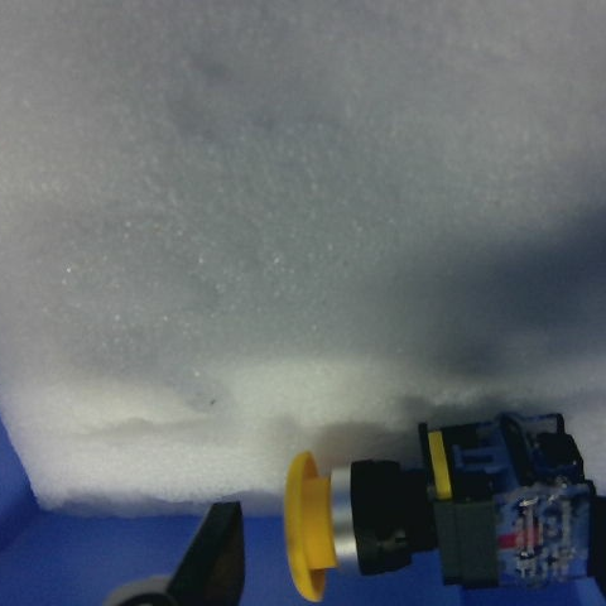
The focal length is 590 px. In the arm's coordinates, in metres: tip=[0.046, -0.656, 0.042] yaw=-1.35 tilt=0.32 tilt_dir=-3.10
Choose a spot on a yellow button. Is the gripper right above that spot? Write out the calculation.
Yellow button: pixel (442, 523)
Spot straight below the gripper: (413, 515)
Gap right in the image ≈ 0.007 m
Gap up in the image ≈ 0.008 m
Image right, in the arm's axes = (cos(yaw), sin(yaw)) = (cos(-1.35), sin(-1.35)) = (0.219, -0.976)
Image up, in the arm's axes = (-sin(yaw), cos(yaw)) = (0.976, 0.219)
Move = gap right × image right + gap up × image up = 0.007 × (0.219, -0.976) + 0.008 × (0.976, 0.219) = (0.009, -0.005) m
Goal = tip + move = (0.046, -0.656) + (0.009, -0.005) = (0.055, -0.661) m
Length of the move = √(0.009² + (-0.005)²) = 0.010 m
Lined up (within 0.02 m)? 0.010 < 0.02, so yes
